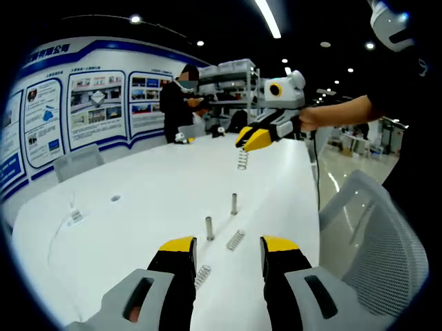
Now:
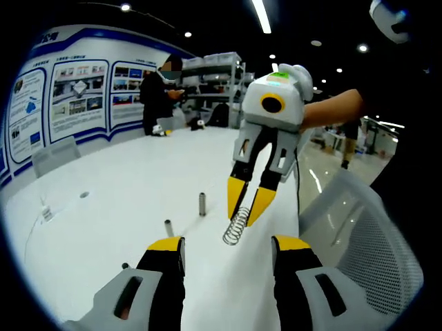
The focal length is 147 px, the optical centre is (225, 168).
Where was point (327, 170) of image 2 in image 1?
[345, 173]
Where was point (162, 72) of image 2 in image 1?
[180, 82]
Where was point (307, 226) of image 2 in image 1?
[326, 222]
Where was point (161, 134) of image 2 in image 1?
[184, 142]
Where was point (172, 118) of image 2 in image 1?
[193, 126]
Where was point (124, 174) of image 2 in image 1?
[153, 180]
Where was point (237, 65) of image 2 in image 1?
[252, 72]
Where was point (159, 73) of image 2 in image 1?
[176, 82]
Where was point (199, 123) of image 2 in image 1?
[219, 130]
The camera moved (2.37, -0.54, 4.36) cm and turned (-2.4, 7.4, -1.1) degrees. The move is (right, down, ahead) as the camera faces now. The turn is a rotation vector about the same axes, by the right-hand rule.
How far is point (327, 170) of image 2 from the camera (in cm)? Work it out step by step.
Same point in image 1: (345, 173)
Lens distortion: too large to triangulate
Estimated depth ≈ 255.5 cm
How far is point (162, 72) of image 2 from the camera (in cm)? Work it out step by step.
Same point in image 1: (180, 82)
Lens distortion: too large to triangulate
Estimated depth ≈ 125.9 cm
